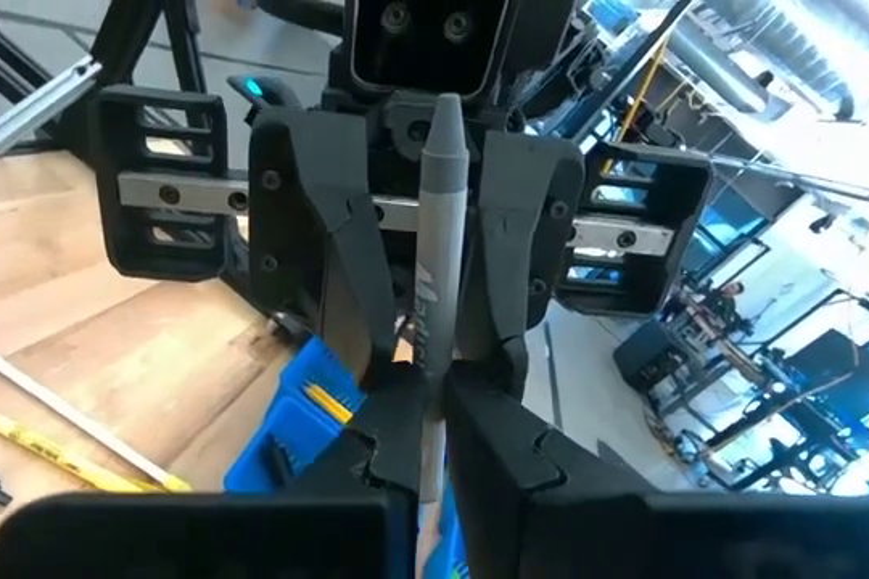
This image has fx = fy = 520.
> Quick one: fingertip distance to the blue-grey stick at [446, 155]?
Distance is 4.7 cm.
